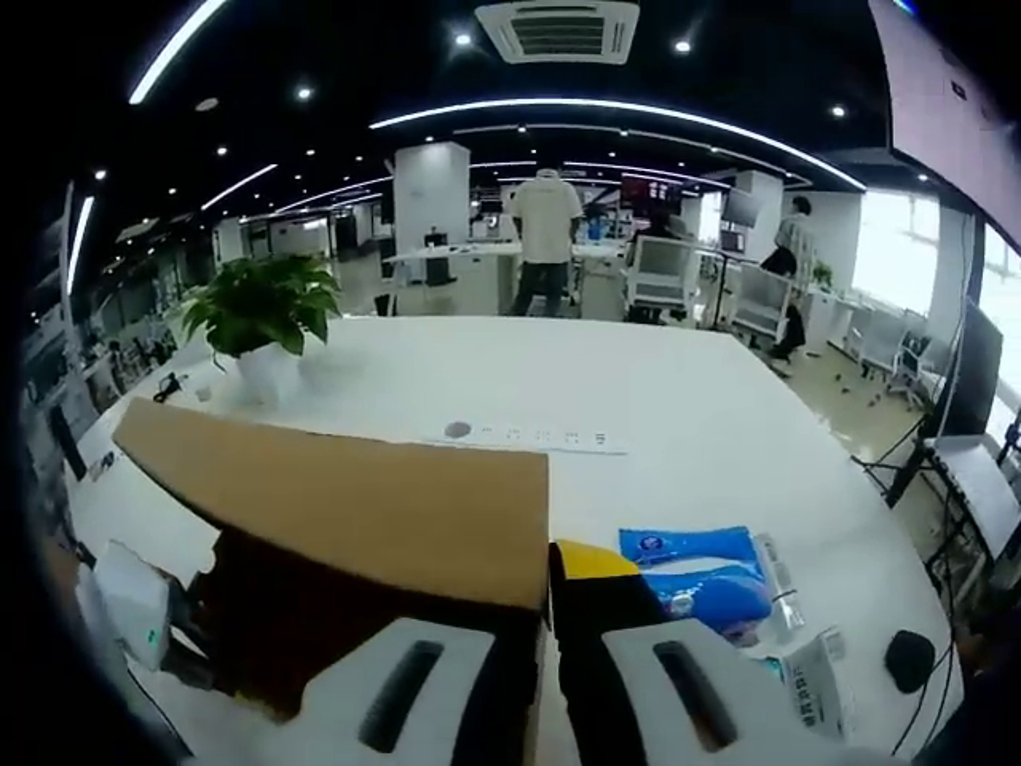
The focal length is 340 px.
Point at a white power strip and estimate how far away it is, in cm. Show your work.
Pixel: (473, 434)
Edges: (438, 433), (622, 444)
Span in pixels = √((622 − 438)² + (444 − 433)²) = 184 px
Actual span ≈ 27.4 cm
Distance from the camera = focal length × actual span ÷ span in pixels = 340 × 27.4 ÷ 184 = 50.6 cm
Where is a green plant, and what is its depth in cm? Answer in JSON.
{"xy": [257, 304], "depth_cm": 44.1}
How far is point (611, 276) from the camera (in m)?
2.841
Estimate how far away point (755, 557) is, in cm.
22.7
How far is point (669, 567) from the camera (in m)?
0.228
